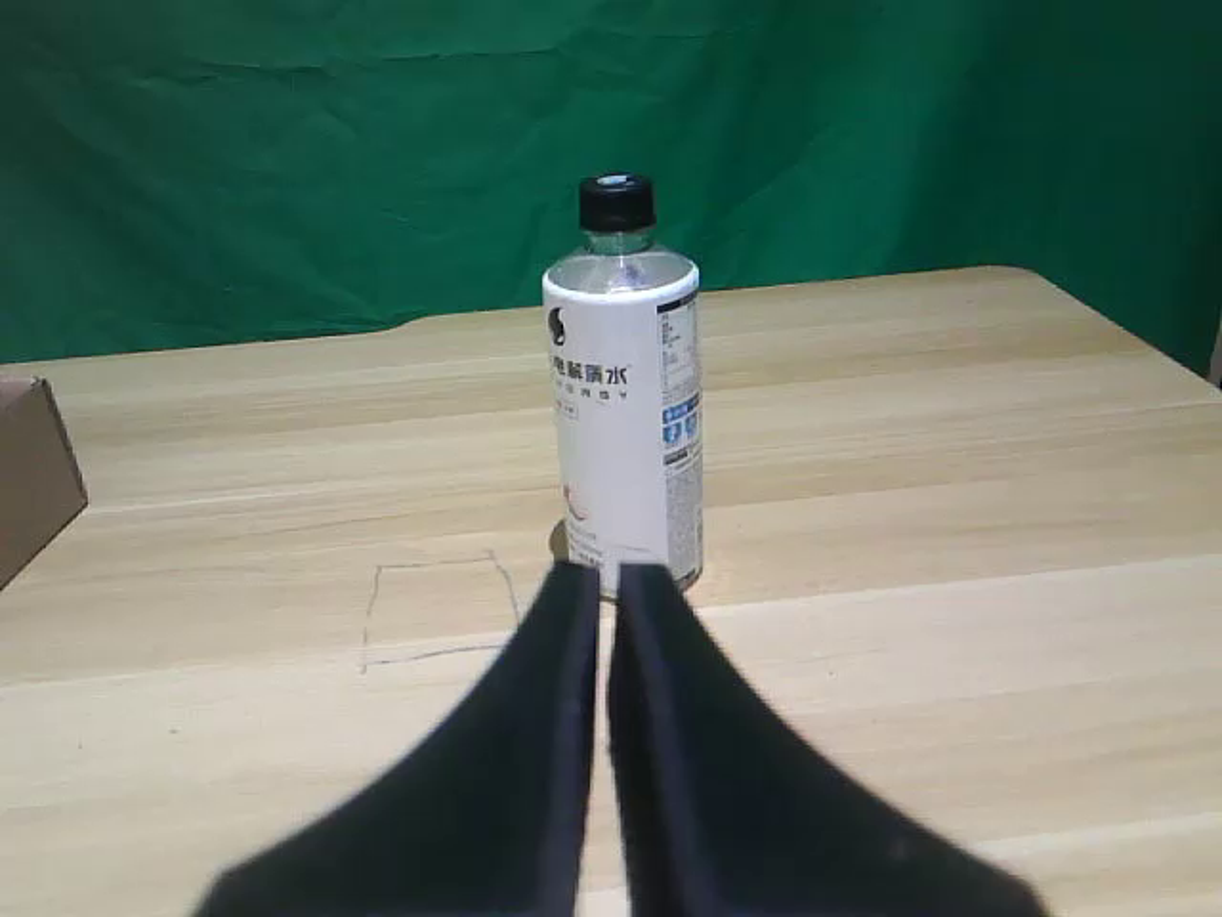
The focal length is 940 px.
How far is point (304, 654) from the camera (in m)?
0.417
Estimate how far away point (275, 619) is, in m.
0.440
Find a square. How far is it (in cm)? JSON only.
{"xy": [438, 608], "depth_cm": 44.0}
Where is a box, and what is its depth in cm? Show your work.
Location: (35, 470)
Edges: (43, 381), (43, 549)
Apparent size = 549 - 381 = 168 px
Real size: about 8.9 cm
Distance = focal length * real size / apparent size = 940 * 8.9 / 168 = 49.8 cm
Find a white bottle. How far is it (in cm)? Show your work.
Location: (625, 392)
Edges: (555, 387), (700, 383)
Apparent size = sqrt((700 - 555)^2 + (387 - 383)^2) = 145 px
Real size: about 6.2 cm
Distance = focal length * real size / apparent size = 940 * 6.2 / 145 = 40.2 cm
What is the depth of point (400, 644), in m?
0.420
